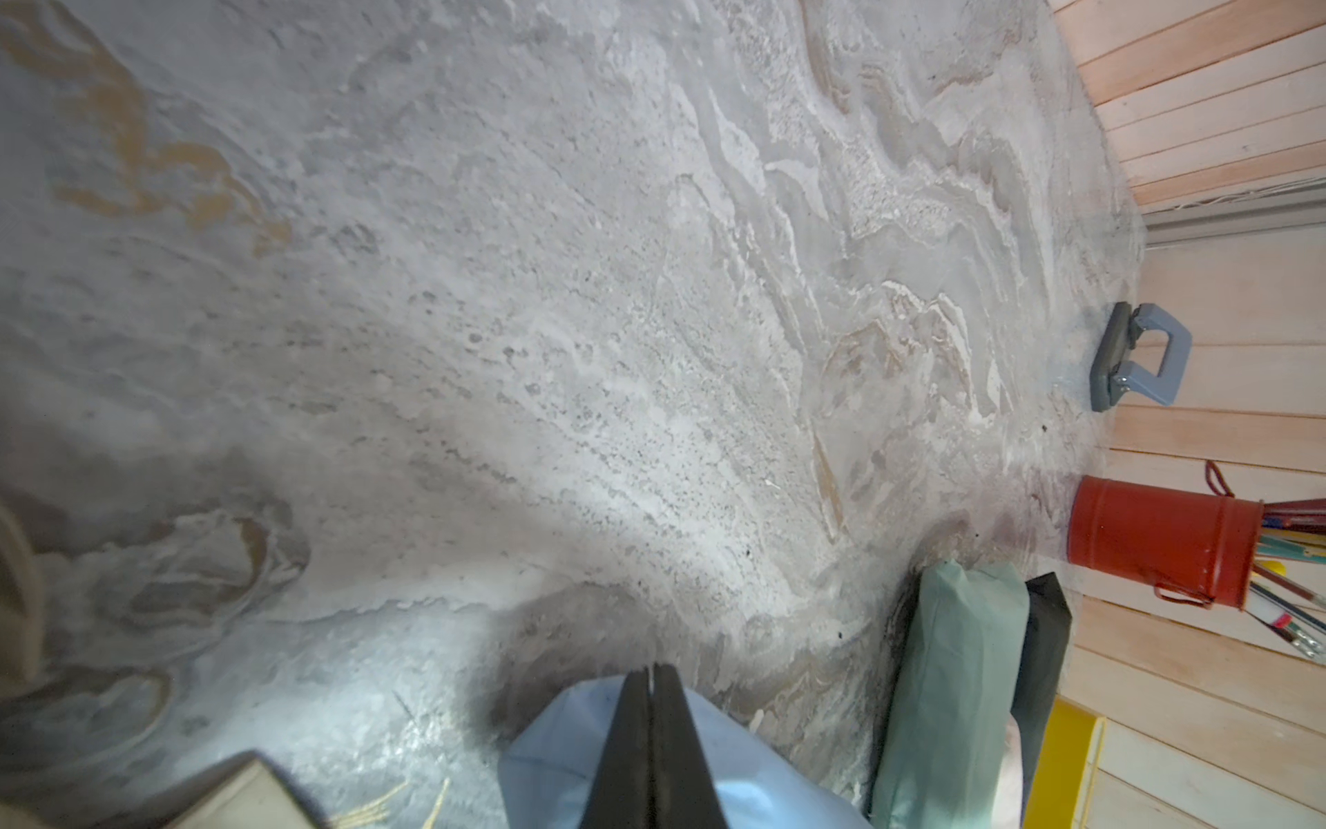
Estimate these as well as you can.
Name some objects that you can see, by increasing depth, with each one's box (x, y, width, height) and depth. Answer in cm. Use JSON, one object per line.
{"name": "green fabric pouch", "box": [871, 561, 158, 268], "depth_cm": 22.6}
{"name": "red metal cup", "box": [1068, 476, 196, 133], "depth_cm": 40.4}
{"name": "yellow box", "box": [1024, 696, 82, 133], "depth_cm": 46.2}

